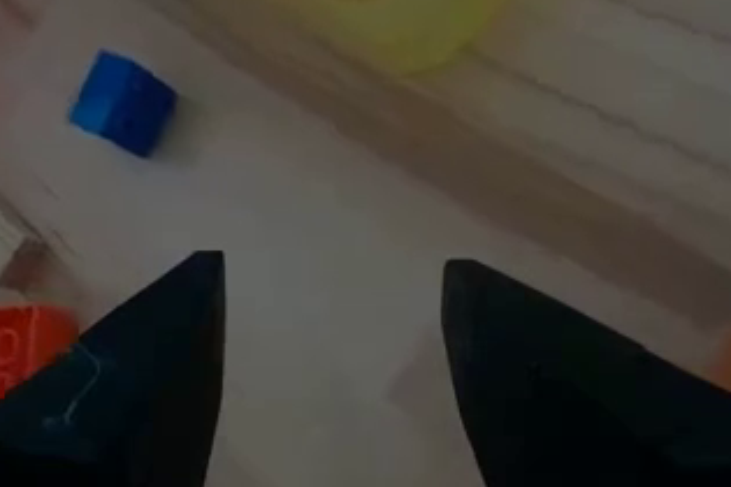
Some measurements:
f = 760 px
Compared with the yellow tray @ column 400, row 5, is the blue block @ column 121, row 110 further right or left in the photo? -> left
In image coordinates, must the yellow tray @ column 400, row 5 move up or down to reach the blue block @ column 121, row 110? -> down
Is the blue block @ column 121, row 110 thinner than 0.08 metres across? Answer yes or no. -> yes
